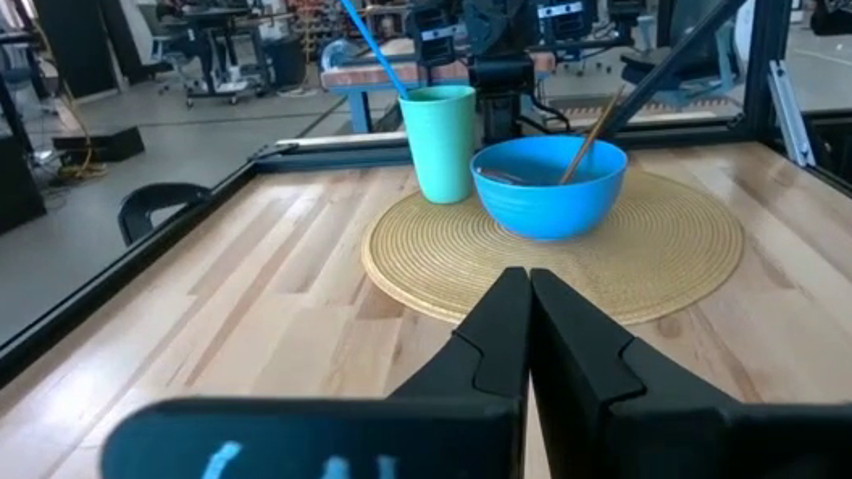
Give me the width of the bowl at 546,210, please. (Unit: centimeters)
approximately 13.4 cm
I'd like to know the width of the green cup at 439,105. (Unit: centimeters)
approximately 6.8 cm
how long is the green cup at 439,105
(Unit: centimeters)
approximately 13.6 cm
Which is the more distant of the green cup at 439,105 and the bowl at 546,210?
the green cup
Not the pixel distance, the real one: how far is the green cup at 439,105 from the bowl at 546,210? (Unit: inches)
approximately 6.8 in
